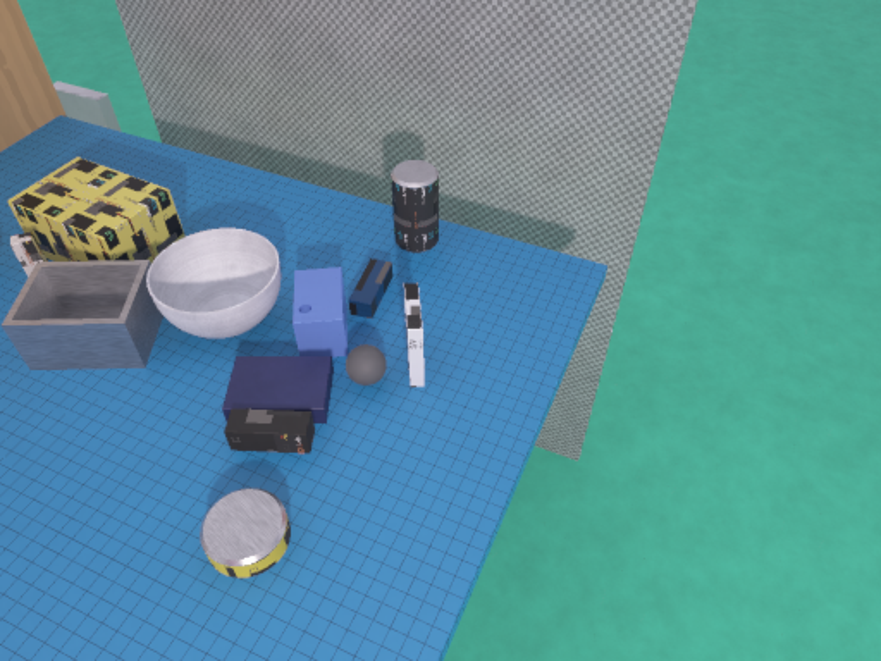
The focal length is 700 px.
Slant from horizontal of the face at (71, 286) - 90 deg
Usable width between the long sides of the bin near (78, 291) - 4 inches
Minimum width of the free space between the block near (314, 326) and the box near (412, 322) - 3 inches
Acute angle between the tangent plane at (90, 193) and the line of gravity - 90 deg
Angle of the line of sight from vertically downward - 44 deg
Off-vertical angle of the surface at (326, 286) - 90 deg
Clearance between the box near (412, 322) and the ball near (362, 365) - 1 inch
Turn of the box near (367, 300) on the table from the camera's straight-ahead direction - 16 deg
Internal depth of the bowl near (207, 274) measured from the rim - 3 inches
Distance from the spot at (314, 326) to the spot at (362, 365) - 3 inches
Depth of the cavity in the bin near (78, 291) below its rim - 3 inches
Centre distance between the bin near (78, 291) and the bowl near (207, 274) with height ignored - 6 inches
